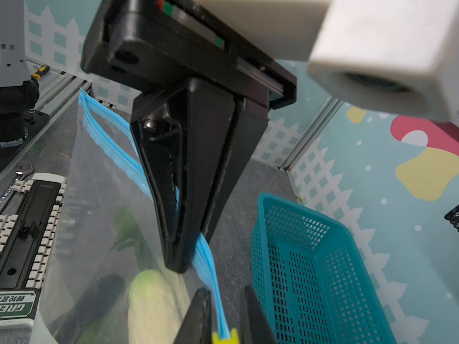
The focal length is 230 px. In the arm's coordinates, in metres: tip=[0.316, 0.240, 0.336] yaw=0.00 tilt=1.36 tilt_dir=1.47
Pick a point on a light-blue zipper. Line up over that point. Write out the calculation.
Light-blue zipper: pixel (204, 268)
Going straight down, the gripper lands at: (222, 304)
Offset right in the picture: about -0.007 m
Offset up in the picture: about 0.016 m
Picture right, in the arm's axes = (cos(yaw), sin(yaw)) = (cos(0.00), sin(0.00)) = (1.000, 0.000)
Picture up, in the arm's axes = (-sin(yaw), cos(yaw)) = (0.000, 1.000)
Move = offset right * picture right + offset up * picture up = -0.007 * (1.000, 0.000) + 0.016 * (0.000, 1.000) = (-0.007, 0.016) m
Goal = tip + move = (0.316, 0.240) + (-0.007, 0.016) = (0.309, 0.256) m
Distance to move = sqrt((-0.007)^2 + 0.016^2) = 0.017 m
Lined up before the move (within 0.02 m)? 0.017 < 0.02, so yes
